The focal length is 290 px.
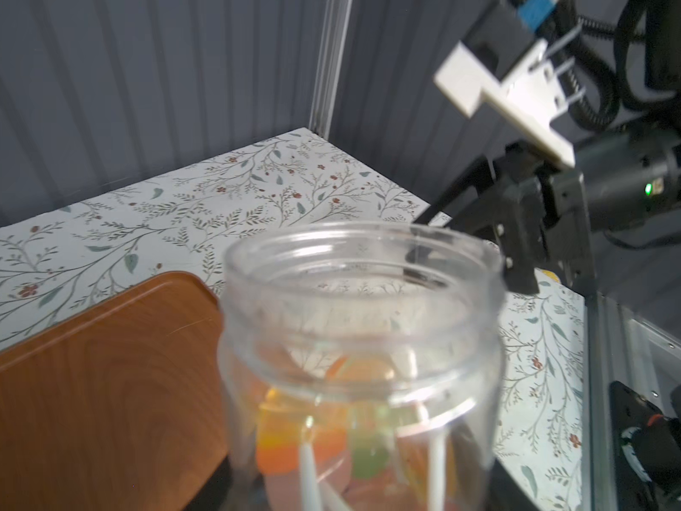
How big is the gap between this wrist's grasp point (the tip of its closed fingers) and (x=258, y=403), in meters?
0.04

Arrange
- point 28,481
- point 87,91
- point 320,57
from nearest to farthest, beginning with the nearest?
1. point 28,481
2. point 87,91
3. point 320,57

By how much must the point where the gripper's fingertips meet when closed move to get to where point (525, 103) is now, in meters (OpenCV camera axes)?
(0.095, -0.128, 0.055)

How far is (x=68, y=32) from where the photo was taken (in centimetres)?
33.1

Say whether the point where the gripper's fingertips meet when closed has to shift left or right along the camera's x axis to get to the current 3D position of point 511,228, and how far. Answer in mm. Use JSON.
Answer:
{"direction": "right", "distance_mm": 88}

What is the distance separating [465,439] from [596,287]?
67.9 centimetres

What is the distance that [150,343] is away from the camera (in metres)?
0.31

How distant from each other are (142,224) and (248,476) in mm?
431

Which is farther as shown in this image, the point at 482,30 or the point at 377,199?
the point at 377,199

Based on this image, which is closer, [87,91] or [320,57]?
[87,91]

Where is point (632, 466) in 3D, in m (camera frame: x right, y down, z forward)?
(0.352, 0.238, 0.325)

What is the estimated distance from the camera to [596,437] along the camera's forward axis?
348mm

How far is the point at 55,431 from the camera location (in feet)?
0.82

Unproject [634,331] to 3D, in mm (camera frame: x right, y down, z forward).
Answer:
(543, 131, 498)

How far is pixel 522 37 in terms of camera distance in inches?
5.48

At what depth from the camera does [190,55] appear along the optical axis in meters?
0.44

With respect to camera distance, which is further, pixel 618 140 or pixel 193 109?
pixel 193 109

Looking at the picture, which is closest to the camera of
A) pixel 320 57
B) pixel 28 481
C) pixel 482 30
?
pixel 482 30

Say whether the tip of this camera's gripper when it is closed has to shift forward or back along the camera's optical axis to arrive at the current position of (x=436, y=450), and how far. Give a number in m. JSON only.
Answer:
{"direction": "back", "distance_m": 0.036}

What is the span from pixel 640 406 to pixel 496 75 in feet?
1.68

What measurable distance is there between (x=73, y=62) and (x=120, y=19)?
73 millimetres

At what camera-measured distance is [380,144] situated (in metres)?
0.69

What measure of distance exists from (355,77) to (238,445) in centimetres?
72.1

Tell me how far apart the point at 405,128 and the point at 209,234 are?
459 millimetres

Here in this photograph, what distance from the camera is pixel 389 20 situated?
21.92 inches

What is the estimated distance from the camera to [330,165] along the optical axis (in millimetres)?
626

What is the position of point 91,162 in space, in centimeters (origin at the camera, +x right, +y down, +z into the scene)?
(-34.0, -12.0, 41.2)
